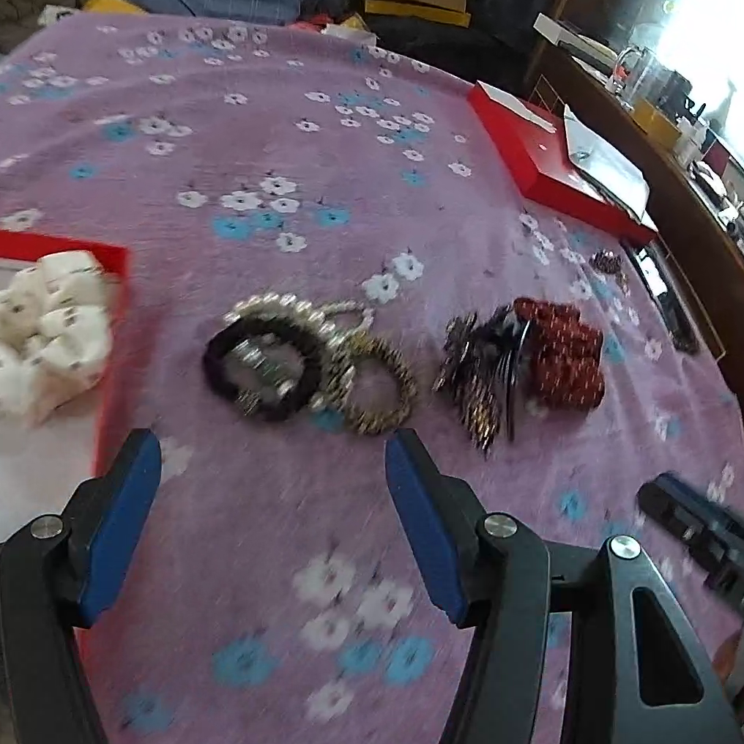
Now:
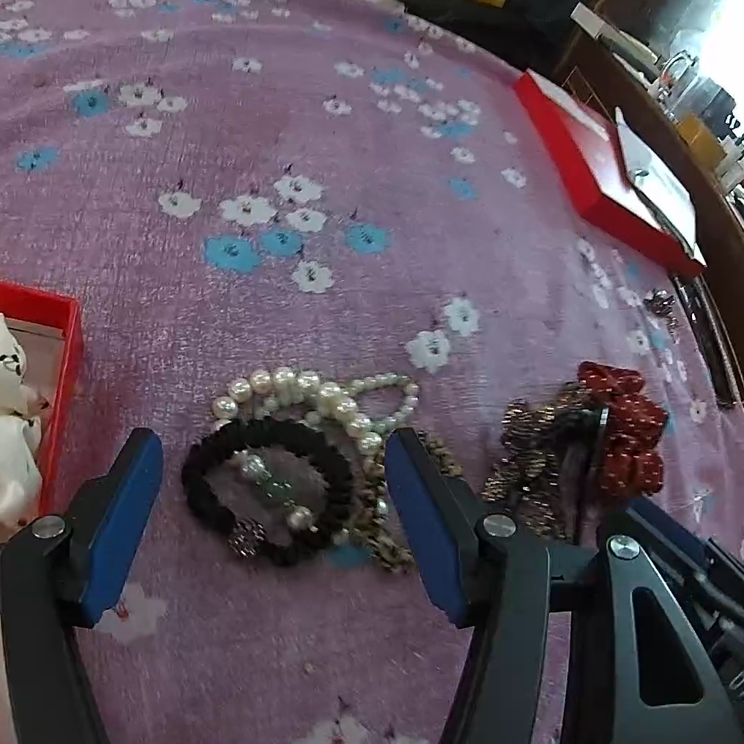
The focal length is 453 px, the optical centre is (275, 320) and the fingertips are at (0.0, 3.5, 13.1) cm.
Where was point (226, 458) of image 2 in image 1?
[232, 349]
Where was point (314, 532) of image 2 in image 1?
[298, 395]
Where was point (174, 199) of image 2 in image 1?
[187, 196]
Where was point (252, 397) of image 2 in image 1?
[249, 314]
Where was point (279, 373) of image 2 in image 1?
[266, 297]
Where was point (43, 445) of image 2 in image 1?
[109, 332]
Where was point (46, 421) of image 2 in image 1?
[110, 322]
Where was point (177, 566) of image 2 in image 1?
[198, 426]
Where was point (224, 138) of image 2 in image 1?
[221, 153]
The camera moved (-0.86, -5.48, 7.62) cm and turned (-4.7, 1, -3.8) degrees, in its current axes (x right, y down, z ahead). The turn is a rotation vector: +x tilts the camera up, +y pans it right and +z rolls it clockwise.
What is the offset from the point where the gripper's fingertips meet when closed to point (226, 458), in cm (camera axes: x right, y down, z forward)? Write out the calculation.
Match in image 1: (232, 349)
Lens distortion: small
With the camera's turn undone = (232, 349) rotated by (4.7, -1, 3.8) degrees = (223, 309)
Parallax in y = 309 - 458 = -149 px
Pixels from centre = 309 - 320 = -11 px
Depth = (focal length * move down - pixels from centre * move ahead) / parallax = (453 * (-5.48) - (-11) * 7.62) / (-149) = (-2482.44 - (-83.82)) / (-149) = -2398.62 / (-149) = 16.1 cm
Right of the camera ~ -1.8 cm
Down from the camera ~ 5.1 cm
From the fingertips = (right, down, depth) - fingertips = (-1.8, 5.1, 16.1) - (0.0, 3.5, 13.1) = (-1.8, 1.6, 3.0) cm
Between the fingers? no
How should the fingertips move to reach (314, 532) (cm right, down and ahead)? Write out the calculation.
Match in image 1: (298, 395)
Lens distortion: too large to triangulate
Depth ~ 14.3 cm
Right of the camera ~ 1.3 cm
Down from the camera ~ 7.3 cm
From the fingertips = (right, down, depth) - fingertips = (1.3, 7.3, 14.3) - (0.0, 3.5, 13.1) = (1.3, 3.8, 1.2) cm
Between the fingers? no
